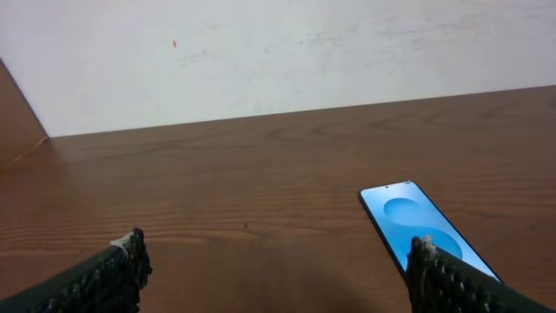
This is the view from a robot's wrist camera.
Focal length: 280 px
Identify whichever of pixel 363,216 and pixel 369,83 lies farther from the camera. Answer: pixel 369,83
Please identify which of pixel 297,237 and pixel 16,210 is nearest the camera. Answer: pixel 297,237
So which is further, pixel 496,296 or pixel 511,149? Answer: pixel 511,149
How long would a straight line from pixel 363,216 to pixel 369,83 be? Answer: 34.7 centimeters
